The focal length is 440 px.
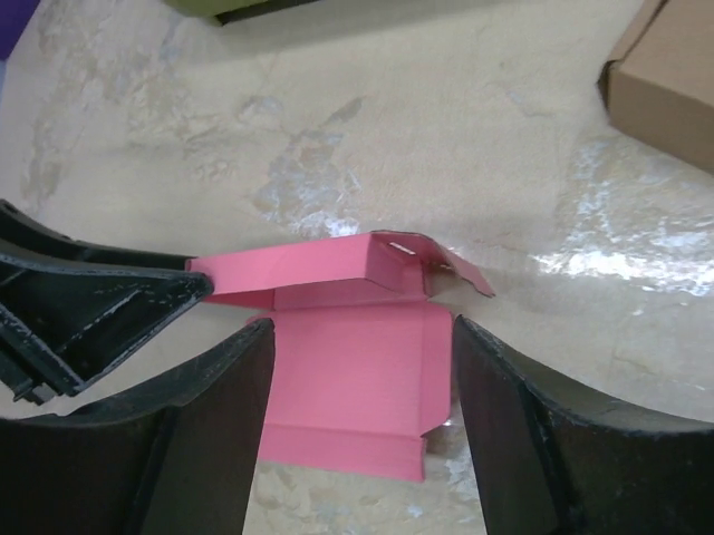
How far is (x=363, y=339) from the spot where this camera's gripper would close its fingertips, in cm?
13.6

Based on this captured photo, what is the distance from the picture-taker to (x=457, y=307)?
0.859 ft

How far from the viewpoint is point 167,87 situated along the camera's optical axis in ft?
1.37

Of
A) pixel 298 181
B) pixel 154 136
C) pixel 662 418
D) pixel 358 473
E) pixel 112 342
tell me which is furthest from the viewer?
pixel 154 136

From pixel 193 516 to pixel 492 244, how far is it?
214 mm

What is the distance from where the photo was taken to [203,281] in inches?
9.54

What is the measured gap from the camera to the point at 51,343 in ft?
0.69

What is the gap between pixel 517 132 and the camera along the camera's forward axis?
257 millimetres

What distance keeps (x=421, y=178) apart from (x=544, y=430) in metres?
0.23

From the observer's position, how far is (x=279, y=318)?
32.0 centimetres

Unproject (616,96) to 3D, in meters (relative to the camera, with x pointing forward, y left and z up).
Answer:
(0.201, -0.116, 0.083)

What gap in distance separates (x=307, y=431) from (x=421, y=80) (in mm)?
244

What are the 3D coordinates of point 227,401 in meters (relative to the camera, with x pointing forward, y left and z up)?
(0.099, 0.032, -0.029)

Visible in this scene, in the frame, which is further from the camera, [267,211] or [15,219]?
[267,211]

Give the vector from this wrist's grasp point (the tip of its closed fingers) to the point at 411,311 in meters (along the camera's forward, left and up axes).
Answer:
(0.122, -0.029, -0.005)

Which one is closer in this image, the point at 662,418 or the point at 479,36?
the point at 662,418

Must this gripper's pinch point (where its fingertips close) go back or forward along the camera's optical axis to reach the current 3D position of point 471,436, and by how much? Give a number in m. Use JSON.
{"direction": "back", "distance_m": 0.028}

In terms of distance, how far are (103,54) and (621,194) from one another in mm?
534

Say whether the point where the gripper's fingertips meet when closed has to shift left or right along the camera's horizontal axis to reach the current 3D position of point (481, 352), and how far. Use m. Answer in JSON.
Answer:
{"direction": "right", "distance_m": 0.031}

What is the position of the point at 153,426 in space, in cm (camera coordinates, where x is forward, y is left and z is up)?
(6.6, 3.2, -2.3)

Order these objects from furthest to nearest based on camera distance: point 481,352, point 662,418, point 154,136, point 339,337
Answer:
point 154,136 → point 339,337 → point 481,352 → point 662,418

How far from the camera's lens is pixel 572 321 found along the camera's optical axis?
232mm

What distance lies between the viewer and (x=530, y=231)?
24.7 cm

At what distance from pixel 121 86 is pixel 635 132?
1.563ft

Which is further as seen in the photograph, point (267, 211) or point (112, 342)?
point (267, 211)

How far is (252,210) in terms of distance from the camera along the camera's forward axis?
348 millimetres

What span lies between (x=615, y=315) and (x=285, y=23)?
1.066ft
